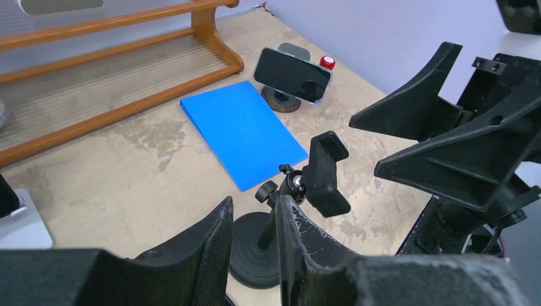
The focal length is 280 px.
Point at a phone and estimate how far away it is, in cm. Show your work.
Location: (289, 74)
Opposite edges: (257, 62), (326, 88)
Apparent size = sqrt((326 - 257)^2 + (88 - 62)^2) = 74 px
Actual size ≈ 14.6 cm
Distance = focal length * actual size / apparent size = 280 * 14.6 / 74 = 55.2 cm
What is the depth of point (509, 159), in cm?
17.9
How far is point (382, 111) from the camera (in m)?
0.280
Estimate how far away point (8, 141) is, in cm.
41.7
